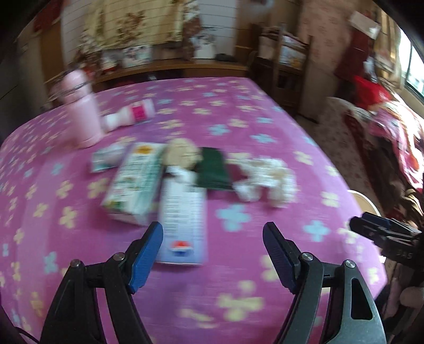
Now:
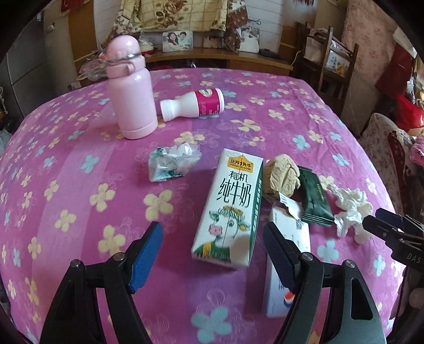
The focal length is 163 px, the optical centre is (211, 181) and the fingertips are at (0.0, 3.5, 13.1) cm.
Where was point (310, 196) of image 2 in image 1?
[203, 167]
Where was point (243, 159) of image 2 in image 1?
[145, 146]
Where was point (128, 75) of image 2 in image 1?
[77, 100]
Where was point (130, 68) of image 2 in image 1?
[75, 96]
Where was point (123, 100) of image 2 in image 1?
[76, 119]
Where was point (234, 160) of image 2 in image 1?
[138, 148]
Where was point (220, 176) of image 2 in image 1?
[127, 160]
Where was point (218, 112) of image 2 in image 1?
[146, 118]
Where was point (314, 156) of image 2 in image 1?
[229, 138]
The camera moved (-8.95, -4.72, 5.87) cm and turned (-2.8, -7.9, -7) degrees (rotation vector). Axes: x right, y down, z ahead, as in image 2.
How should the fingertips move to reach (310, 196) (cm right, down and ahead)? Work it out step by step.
Match in image 1: (203, 167)
Lens distortion: too large to triangulate
Estimated depth ≈ 16.3 cm
Right of the camera ≈ 11.5 cm
Down from the camera ≈ 1.7 cm
Offset = (right, down, depth) - fingertips = (11.5, 1.7, 16.3) - (0.0, 3.5, 13.1) = (11.5, -1.8, 3.2) cm
If I closed now, would that point be between the fingertips? no
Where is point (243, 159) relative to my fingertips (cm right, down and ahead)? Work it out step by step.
Match in image 1: (145, 146)
Lens distortion: too large to triangulate
Estimated depth ≈ 17.2 cm
Right of the camera = (x - centre x) × depth / focal length = (243 - 211) × 17.2 / 163 = 3.4 cm
Down from the camera = (y - centre y) × depth / focal length = (159 - 181) × 17.2 / 163 = -2.3 cm
Offset = (right, down, depth) - fingertips = (3.4, -2.3, 17.2) - (0.0, 3.5, 13.1) = (3.4, -5.8, 4.1) cm
If I closed now, would that point be between the fingertips? no
